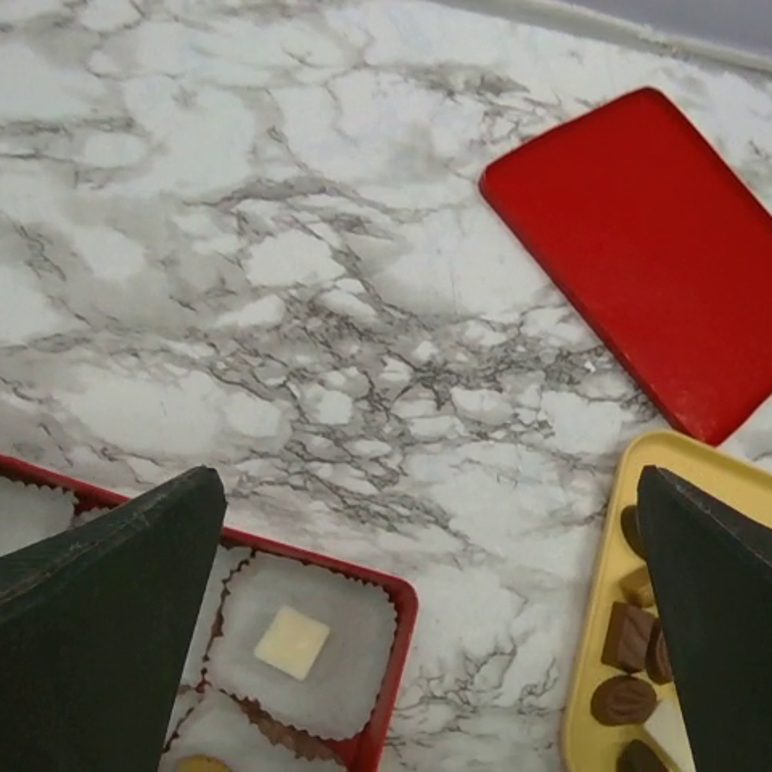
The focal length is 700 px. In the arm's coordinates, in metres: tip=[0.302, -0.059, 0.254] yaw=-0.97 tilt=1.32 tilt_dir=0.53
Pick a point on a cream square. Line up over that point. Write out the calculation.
Cream square: at (291, 642)
Going straight down, the gripper lands at: (314, 614)
Error right in the picture ≈ -0.010 m
Error up in the picture ≈ -0.014 m
Picture right, in the arm's axes = (cos(yaw), sin(yaw)) = (cos(-0.97), sin(-0.97)) = (0.565, -0.825)
Picture up, in the arm's axes = (-sin(yaw), cos(yaw)) = (0.825, 0.565)
Move = error right · picture right + error up · picture up = -0.010 · (0.565, -0.825) + (-0.014) · (0.825, 0.565) = (-0.017, 0.000) m
Target = tip + move = (0.302, -0.059) + (-0.017, 0.000) = (0.285, -0.059) m
Length of the move = √((-0.017)² + 0.000²) = 0.017 m
Already lined up (within 0.02 m)? 0.017 < 0.02, so yes
